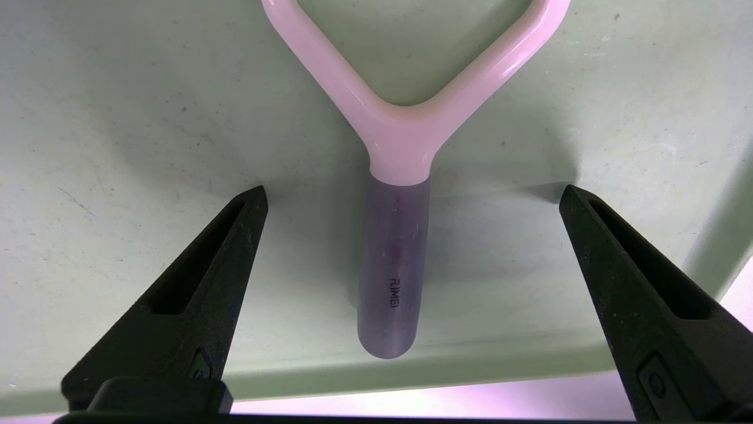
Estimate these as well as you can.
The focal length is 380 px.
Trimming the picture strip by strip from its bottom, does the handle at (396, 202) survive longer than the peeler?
no
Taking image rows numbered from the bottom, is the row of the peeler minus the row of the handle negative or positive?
positive
